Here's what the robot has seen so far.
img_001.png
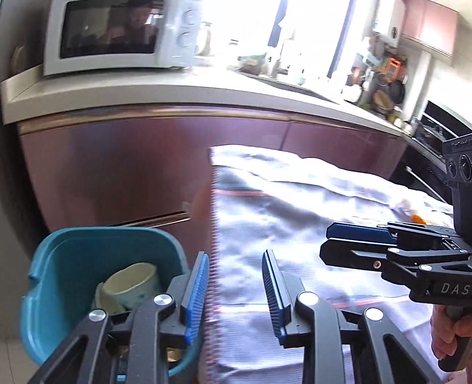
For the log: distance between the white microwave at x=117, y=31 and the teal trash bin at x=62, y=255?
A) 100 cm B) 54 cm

B) 54 cm

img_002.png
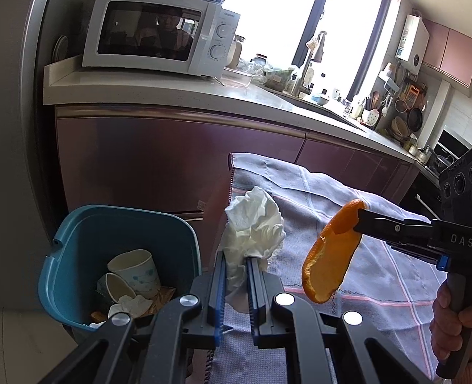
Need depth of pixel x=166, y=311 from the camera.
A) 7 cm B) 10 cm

A) 7 cm

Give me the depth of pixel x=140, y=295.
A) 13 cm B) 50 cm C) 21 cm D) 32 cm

D) 32 cm

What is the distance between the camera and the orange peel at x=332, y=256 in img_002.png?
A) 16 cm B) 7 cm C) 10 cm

A) 16 cm

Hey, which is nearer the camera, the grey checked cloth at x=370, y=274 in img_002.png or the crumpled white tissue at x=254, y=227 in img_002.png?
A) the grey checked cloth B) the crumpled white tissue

B) the crumpled white tissue

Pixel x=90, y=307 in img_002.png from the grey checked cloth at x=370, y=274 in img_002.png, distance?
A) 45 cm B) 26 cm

A) 45 cm

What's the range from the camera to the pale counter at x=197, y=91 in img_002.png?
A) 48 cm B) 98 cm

A) 48 cm

